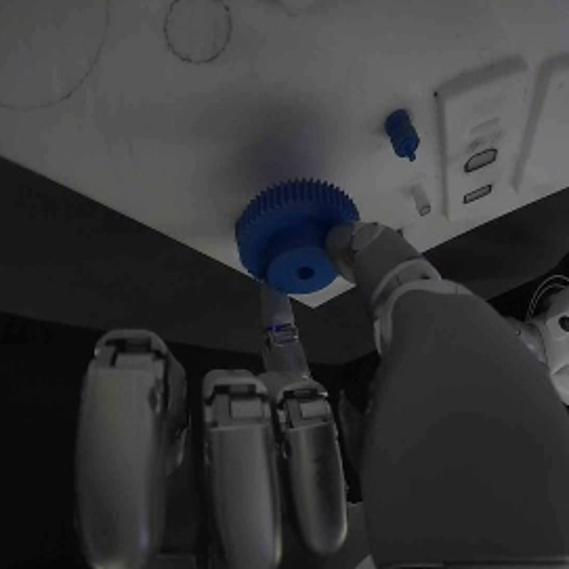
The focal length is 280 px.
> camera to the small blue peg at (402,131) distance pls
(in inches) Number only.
5.1
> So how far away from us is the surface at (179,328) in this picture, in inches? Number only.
11.2
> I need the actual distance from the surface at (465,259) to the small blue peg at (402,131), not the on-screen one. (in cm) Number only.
24.9
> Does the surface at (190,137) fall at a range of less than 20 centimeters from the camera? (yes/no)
yes
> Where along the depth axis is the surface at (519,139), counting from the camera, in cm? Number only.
13.9
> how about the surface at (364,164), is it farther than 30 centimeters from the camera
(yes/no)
no
